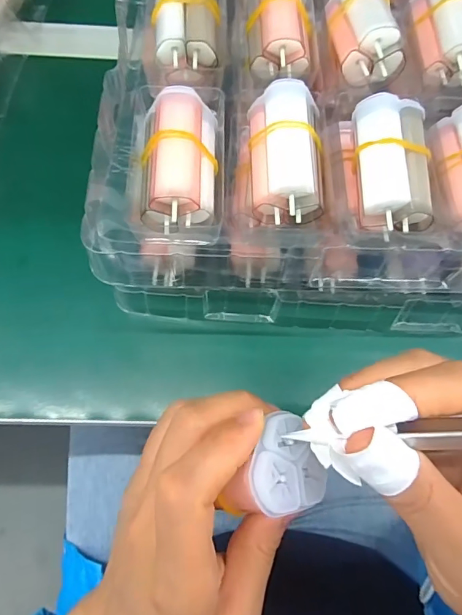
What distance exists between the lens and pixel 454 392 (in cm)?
13.5

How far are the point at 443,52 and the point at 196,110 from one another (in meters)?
0.148

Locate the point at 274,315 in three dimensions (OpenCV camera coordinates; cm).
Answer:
(2.8, 0.5, 27.2)

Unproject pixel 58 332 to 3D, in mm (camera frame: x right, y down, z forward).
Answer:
(-110, 15, 268)

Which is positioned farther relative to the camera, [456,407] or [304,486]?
[304,486]

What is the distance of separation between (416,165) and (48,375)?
0.774 feet

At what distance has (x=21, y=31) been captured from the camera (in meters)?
0.339

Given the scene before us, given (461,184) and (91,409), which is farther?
(91,409)

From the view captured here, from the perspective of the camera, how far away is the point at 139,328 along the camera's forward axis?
0.269 metres

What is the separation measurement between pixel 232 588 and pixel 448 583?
8.0 centimetres

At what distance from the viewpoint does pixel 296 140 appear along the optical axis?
200 millimetres

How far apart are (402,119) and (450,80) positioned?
73 millimetres

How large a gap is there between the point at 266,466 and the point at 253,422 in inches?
0.63

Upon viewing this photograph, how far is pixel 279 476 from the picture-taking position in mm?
157

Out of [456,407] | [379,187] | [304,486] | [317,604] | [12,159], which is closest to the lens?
[456,407]

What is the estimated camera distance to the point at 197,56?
0.230 meters

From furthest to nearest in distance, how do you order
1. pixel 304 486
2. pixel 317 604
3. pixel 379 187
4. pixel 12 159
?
pixel 12 159, pixel 317 604, pixel 379 187, pixel 304 486

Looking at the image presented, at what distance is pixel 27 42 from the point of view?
34.1 centimetres

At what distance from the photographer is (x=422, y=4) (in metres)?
0.254

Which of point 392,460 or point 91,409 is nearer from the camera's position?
point 392,460

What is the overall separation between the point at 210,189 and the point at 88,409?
146 millimetres

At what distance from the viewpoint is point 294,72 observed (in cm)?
24.1

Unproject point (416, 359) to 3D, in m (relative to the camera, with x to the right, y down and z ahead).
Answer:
(0.068, 0.019, 0.157)
